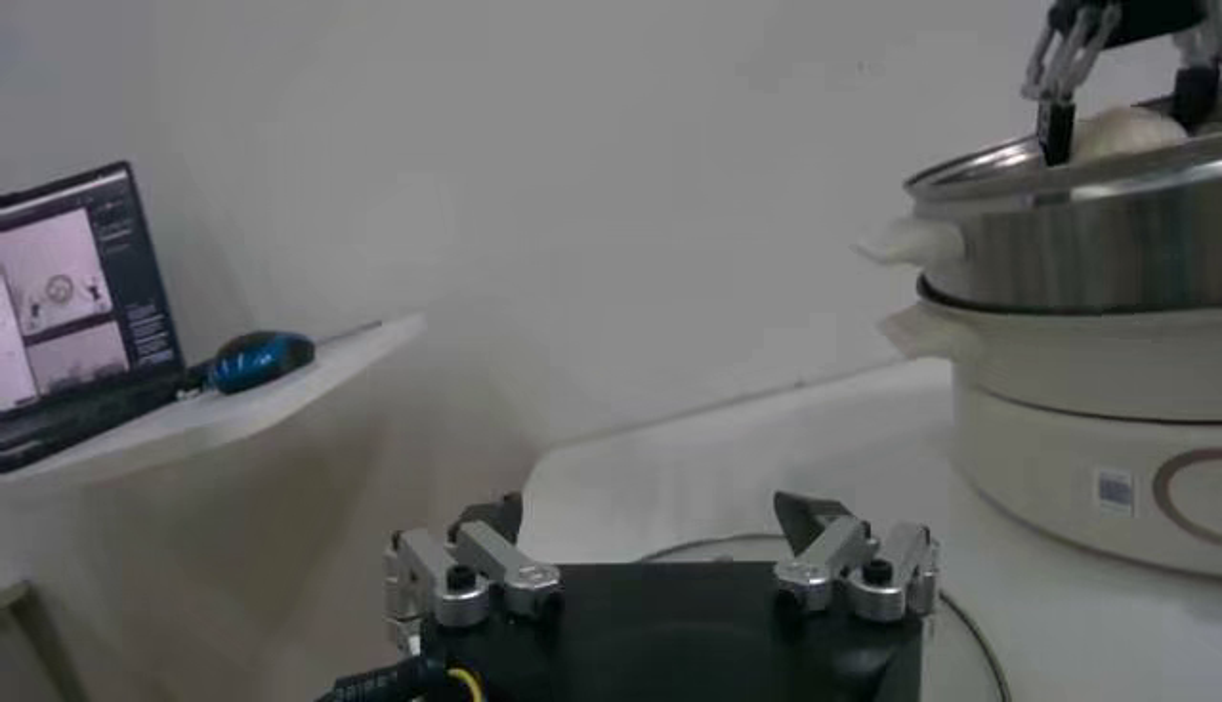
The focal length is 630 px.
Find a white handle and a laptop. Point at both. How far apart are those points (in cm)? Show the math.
White handle: at (923, 243), depth ≈ 36.2 cm
Laptop: at (90, 357), depth ≈ 69.1 cm
Difference across the image ≈ 76.7 cm
Depth difference = 69.1 - 36.2 = 32.9 cm
Total distance = sqrt(difference across the image^2 + depth difference^2) = sqrt(76.7^2 + 32.9^2) = 83.5 cm
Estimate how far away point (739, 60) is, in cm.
65.1
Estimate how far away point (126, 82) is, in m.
0.715
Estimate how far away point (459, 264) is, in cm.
73.4
